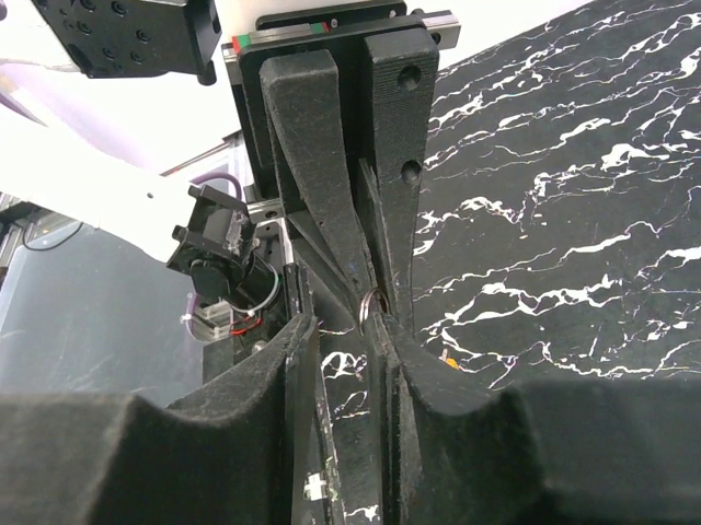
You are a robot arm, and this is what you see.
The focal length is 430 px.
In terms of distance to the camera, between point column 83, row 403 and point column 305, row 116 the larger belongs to point column 305, row 116.
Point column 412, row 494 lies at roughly 7 centimetres from the camera.
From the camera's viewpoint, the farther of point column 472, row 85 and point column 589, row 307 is point column 472, row 85.
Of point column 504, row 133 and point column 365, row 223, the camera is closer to point column 365, row 223.
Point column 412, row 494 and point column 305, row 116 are 11 centimetres apart.
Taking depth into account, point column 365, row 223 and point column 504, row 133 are 41 centimetres apart.
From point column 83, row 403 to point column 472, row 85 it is 61 centimetres.
